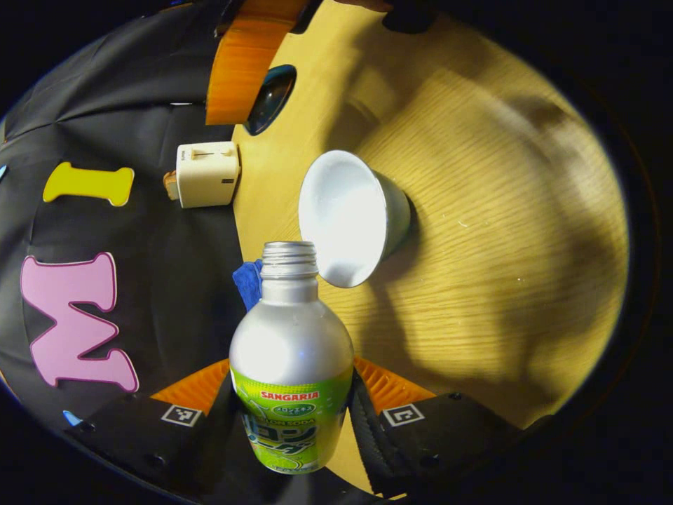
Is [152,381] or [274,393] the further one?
[152,381]

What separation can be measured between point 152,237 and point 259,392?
1.701 feet

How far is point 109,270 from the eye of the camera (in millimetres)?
296

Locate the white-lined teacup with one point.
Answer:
(349, 217)

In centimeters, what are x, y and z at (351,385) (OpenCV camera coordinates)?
(1.1, 8.0, 10.2)

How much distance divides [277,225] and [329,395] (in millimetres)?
284

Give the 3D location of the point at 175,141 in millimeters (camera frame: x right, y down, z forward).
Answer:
(-468, -398, 480)

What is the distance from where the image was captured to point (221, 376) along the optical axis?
0.312 feet

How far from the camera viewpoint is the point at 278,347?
0.271 feet

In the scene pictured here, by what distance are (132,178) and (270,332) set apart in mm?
656

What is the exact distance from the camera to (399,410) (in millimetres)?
68

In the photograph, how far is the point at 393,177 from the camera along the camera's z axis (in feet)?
0.479

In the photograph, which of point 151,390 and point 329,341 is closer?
point 329,341

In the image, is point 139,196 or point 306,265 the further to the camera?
point 139,196

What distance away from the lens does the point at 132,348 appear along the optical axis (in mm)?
269

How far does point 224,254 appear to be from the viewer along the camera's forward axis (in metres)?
0.518

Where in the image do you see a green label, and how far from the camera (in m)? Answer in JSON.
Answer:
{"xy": [293, 426], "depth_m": 0.077}

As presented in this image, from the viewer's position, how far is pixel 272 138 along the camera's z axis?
0.981 feet

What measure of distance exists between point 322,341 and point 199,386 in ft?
0.232
